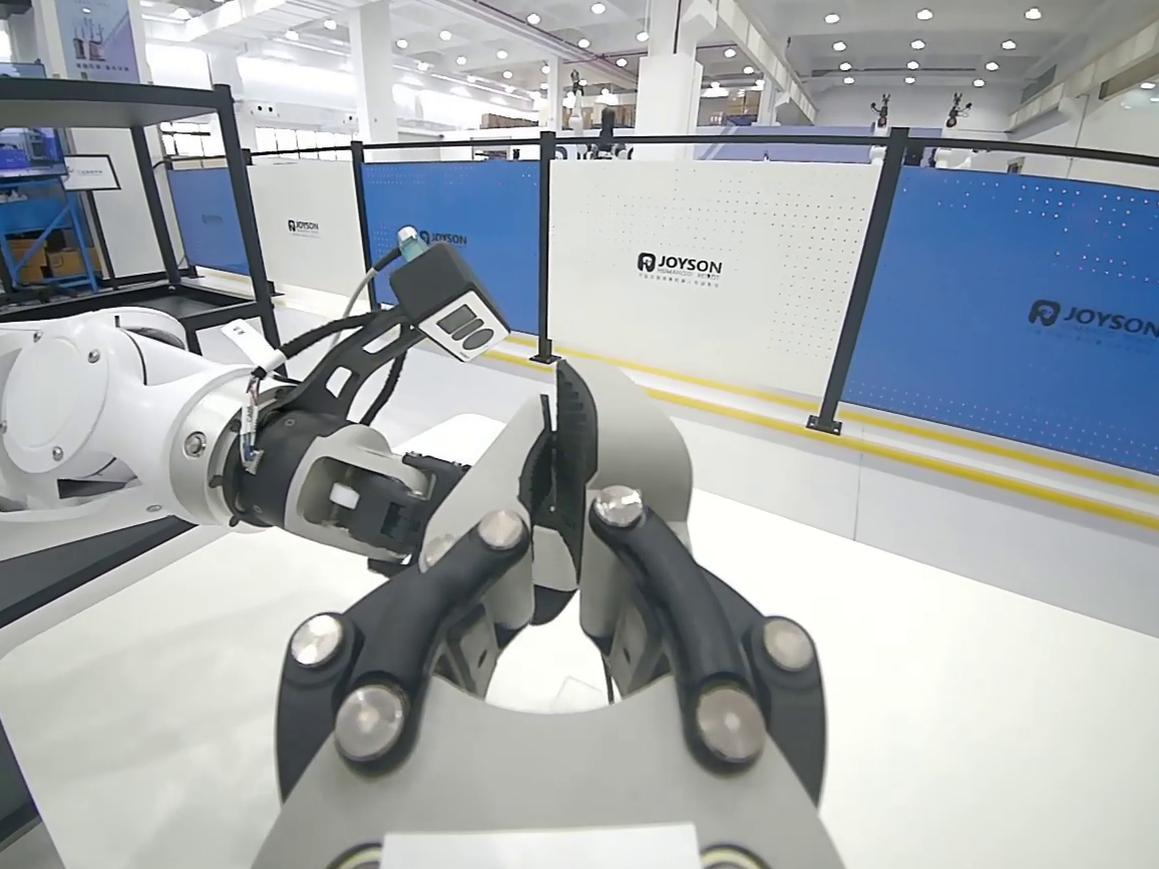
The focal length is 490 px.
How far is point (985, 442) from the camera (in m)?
1.731
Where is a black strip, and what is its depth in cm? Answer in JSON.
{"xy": [895, 149], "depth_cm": 149.4}
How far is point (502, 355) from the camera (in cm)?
250.5
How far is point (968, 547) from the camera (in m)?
1.441
